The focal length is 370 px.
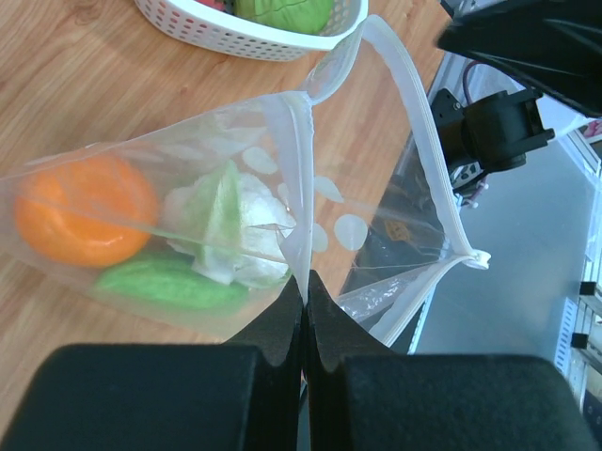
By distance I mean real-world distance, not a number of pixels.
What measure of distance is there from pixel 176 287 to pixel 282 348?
22.0cm

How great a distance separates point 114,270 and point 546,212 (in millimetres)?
728

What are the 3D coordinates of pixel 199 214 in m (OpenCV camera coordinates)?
(-0.077, -0.010, 0.264)

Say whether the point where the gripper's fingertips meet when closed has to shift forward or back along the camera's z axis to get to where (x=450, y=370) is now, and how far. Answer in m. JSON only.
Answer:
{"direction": "back", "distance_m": 0.117}

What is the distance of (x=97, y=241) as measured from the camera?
243mm

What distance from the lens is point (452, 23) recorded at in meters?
0.137

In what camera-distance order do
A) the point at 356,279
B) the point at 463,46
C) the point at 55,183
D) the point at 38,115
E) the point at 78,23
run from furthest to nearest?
the point at 356,279
the point at 78,23
the point at 38,115
the point at 55,183
the point at 463,46

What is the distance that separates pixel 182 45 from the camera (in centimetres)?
35.9

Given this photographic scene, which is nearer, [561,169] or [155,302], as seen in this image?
[155,302]

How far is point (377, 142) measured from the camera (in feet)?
1.582

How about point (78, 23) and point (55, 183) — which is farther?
point (78, 23)

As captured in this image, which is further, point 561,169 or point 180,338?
point 561,169

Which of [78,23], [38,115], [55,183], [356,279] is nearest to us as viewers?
[55,183]

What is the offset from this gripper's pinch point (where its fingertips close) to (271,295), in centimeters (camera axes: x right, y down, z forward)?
(-2.7, 3.2, 13.7)

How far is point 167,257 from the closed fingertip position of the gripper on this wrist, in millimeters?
155

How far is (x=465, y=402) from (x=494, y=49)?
0.150 m

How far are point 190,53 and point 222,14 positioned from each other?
0.089m

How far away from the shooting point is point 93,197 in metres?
0.253

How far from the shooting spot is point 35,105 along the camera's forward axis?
0.291 meters

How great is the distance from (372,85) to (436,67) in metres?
0.149

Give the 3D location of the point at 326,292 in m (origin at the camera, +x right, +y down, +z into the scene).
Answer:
(0.006, 0.020, 0.116)

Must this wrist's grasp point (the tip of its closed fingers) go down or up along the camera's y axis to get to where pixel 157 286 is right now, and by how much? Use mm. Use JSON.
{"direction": "down", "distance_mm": 22}

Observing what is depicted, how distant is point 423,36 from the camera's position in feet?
1.821

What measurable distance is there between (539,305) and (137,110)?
68.8cm

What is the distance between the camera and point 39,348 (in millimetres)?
278

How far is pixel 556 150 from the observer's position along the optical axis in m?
0.733

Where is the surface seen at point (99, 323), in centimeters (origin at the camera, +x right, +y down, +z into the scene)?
(-17.1, 7.9, 29.9)
